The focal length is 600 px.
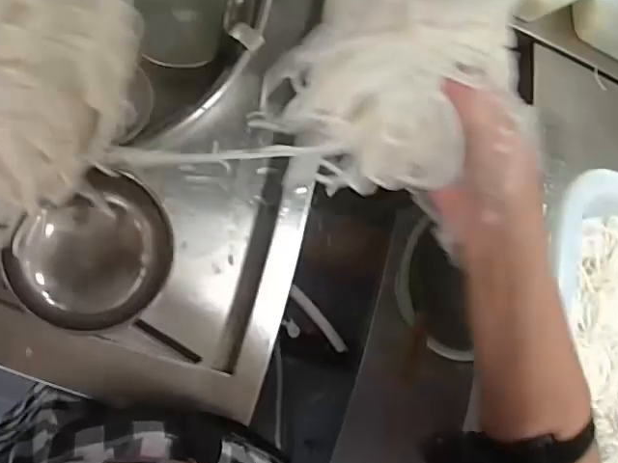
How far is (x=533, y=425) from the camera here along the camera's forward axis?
32.4cm

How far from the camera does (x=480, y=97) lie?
272 mm

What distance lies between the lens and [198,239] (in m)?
0.591

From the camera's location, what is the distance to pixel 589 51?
0.814 meters

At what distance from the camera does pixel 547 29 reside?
78.3 cm
